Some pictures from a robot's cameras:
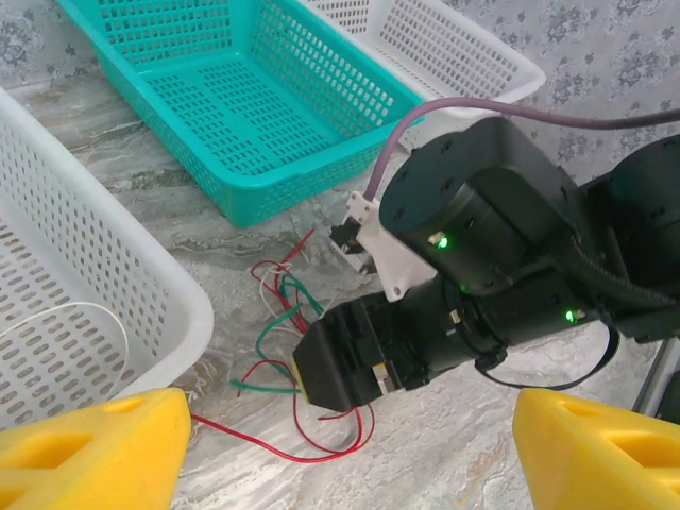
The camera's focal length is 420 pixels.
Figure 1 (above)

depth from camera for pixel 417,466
33.3 cm
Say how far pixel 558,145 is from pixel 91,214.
64.5 cm
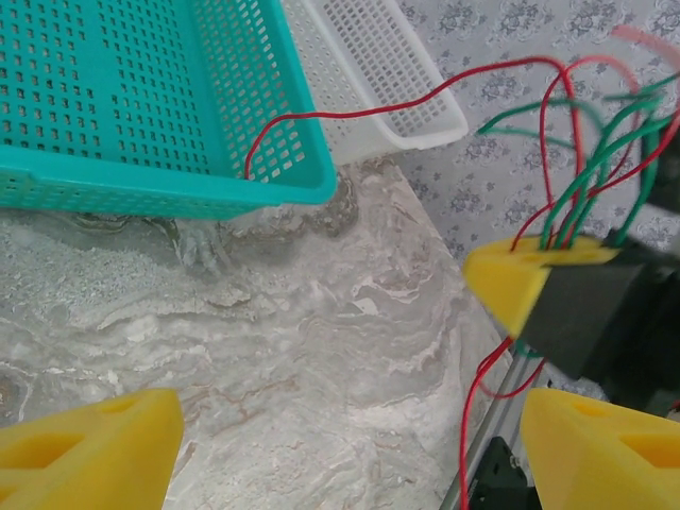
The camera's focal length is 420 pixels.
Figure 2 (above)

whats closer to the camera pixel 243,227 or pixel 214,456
Pixel 214,456
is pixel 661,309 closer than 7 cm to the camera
Nope
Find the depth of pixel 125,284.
29.3 cm
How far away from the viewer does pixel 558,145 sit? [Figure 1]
65.1 cm
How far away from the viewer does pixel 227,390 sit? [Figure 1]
33.2 cm
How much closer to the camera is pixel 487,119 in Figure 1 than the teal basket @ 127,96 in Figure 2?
17.5 cm
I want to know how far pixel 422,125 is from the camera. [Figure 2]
63.2 cm
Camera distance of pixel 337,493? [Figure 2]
33.7 cm
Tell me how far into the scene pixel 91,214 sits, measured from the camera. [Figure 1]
28.9 cm
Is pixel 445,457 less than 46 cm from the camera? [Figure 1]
Yep
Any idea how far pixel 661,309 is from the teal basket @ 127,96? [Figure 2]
40.0 cm
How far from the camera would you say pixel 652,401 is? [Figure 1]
42.8 cm
